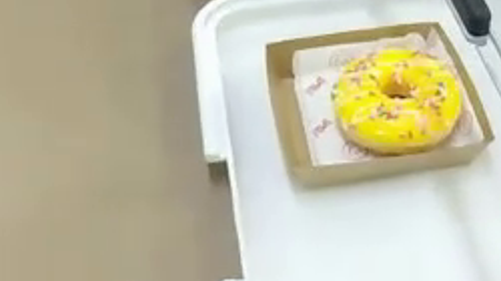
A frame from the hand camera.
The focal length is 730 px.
Width-wise, the yellow donut comes in at 3.6 inches.
From where the picture was taken, the yellow donut is about 20.2 inches away.
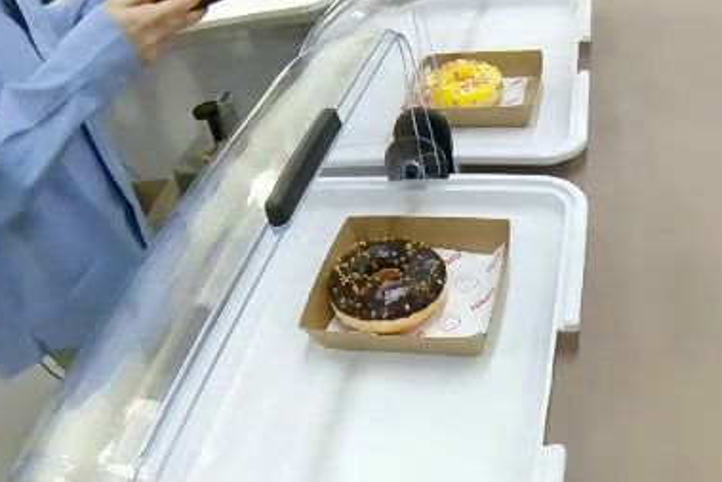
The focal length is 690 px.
Width-wise, the chocolate donut at <389, 281> comes in at 3.5 inches.
From where the picture was taken, the yellow donut at <461, 84> is about 28.2 inches away.
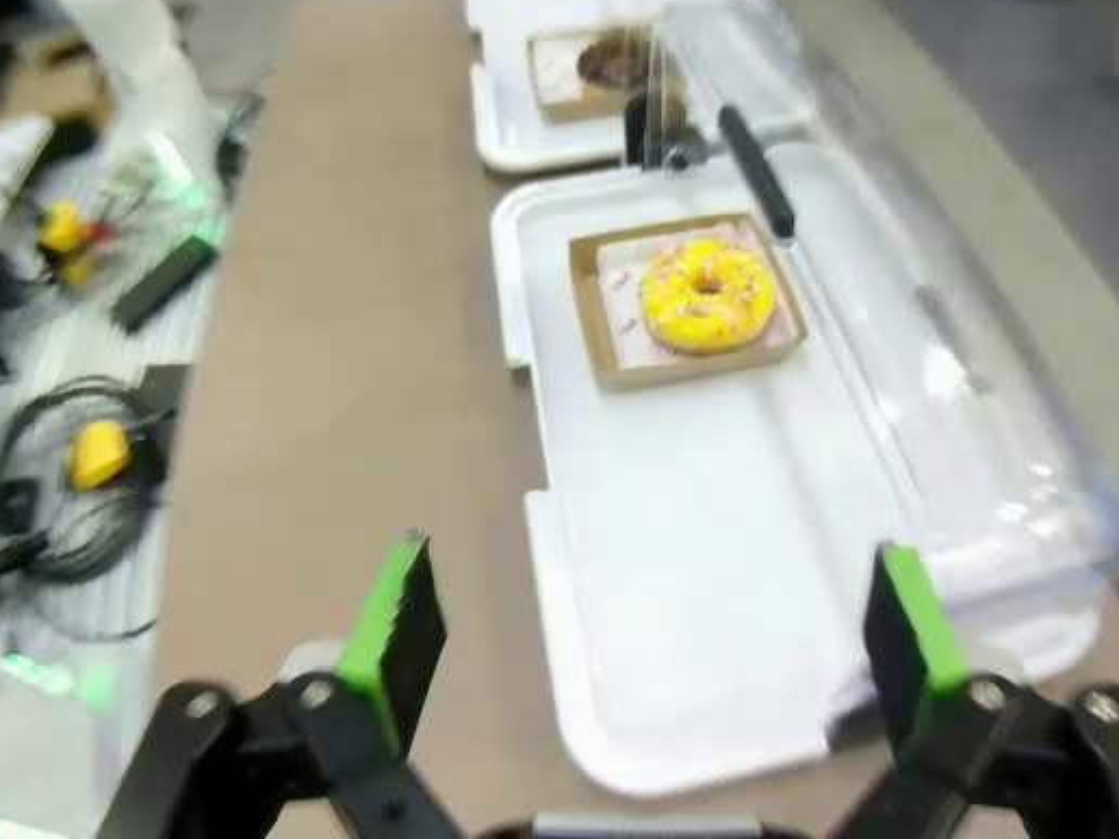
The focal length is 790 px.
From where the picture was taken, the yellow donut is about 21.3 inches away.
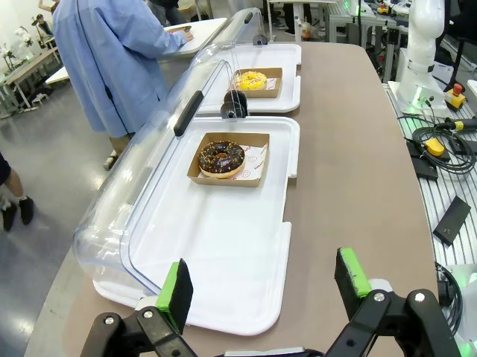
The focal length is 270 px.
From where the picture was taken, the chocolate donut at <222, 158> is about 20.7 inches away.
